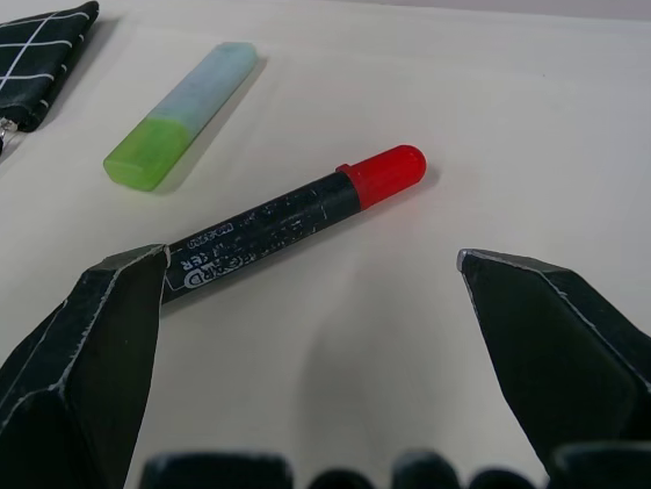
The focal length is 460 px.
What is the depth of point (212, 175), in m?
0.215
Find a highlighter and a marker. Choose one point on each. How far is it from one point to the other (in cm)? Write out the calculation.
Highlighter: pixel (178, 117), depth ≈ 23.1 cm
Marker: pixel (293, 220), depth ≈ 17.6 cm
Difference across the image ≈ 7.6 cm
Depth difference = 23.1 - 17.6 = 5.5 cm
Total distance = √(difference across the image² + depth difference²) = √(7.6² + 5.5²) = 9.4 cm
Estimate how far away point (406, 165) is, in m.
0.185
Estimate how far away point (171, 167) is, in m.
0.221
